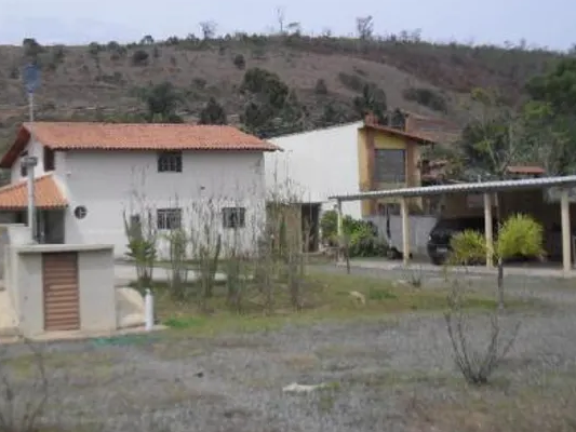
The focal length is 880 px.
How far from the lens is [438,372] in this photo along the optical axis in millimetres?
10144

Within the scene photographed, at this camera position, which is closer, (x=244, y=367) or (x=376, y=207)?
(x=244, y=367)

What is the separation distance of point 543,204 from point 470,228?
4.15m

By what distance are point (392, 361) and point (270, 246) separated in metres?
7.90

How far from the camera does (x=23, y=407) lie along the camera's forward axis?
25.9 ft

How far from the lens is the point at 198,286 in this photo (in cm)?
1891

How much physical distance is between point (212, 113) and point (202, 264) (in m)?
34.1

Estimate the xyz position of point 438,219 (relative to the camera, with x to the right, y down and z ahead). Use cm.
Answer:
(551, 12, 3287)

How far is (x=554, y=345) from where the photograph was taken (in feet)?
40.9

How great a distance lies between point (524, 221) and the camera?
1913cm

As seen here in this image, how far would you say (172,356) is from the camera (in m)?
12.0

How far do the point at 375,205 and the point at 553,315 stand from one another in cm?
2364

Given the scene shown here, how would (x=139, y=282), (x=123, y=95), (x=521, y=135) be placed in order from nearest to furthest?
(x=139, y=282) < (x=521, y=135) < (x=123, y=95)

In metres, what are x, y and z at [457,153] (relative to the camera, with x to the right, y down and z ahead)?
(9.06, -3.35, 47.75)

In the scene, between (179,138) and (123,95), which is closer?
(179,138)

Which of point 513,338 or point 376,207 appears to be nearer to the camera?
point 513,338

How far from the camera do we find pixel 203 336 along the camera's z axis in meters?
14.2

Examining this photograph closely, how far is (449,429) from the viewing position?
7.34 m

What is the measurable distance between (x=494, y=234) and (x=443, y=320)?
13.0 m

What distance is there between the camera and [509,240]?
17192 mm

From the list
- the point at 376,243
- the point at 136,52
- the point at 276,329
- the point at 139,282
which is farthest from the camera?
the point at 136,52

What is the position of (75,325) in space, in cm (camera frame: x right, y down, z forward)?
(-385, 199, 1577)

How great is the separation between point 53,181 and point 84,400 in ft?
86.0
